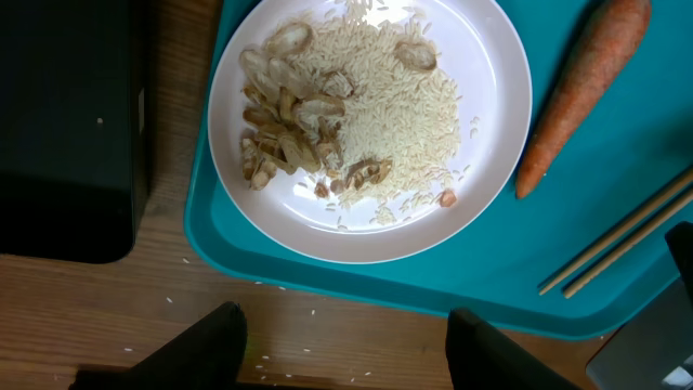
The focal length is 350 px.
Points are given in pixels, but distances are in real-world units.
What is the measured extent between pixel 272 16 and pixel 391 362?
33.4 centimetres

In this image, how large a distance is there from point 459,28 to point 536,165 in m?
0.102

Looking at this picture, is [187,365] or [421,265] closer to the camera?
[187,365]

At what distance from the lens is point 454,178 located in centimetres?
24.3

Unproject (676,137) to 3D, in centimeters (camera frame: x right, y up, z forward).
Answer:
(23.5, 4.2, 24.9)

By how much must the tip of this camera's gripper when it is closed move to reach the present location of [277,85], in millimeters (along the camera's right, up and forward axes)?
(-37, 94, 95)

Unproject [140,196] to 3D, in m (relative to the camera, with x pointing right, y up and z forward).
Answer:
(-0.123, 0.000, 0.207)

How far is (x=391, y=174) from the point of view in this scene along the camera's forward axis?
23.2 centimetres

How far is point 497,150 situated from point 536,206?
7.4 cm

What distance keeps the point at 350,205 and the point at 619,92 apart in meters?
0.191

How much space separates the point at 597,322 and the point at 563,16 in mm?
301

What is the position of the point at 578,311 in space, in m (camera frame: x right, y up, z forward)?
(0.231, -0.115, 0.348)

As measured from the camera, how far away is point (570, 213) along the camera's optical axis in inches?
10.92

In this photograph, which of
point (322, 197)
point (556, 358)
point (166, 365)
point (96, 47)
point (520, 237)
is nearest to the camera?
point (166, 365)

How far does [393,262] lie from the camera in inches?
11.29

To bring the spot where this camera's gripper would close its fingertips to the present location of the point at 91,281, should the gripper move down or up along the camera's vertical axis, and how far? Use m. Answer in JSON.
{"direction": "down", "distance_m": 0.032}

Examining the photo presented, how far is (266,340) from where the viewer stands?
0.326 metres

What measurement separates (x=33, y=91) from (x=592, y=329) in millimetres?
484

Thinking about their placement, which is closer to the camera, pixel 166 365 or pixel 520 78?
pixel 166 365

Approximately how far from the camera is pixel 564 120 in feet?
0.688

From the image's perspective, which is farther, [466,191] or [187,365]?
[466,191]

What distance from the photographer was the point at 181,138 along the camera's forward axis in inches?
8.45

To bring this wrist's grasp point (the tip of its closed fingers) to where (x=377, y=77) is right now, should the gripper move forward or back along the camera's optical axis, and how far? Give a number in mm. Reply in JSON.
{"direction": "forward", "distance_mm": 97}

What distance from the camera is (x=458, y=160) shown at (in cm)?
23.7

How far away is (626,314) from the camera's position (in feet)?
1.098

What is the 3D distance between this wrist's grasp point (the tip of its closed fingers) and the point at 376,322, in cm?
24.9

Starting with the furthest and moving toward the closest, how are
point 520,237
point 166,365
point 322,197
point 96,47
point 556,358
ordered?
1. point 556,358
2. point 520,237
3. point 322,197
4. point 96,47
5. point 166,365
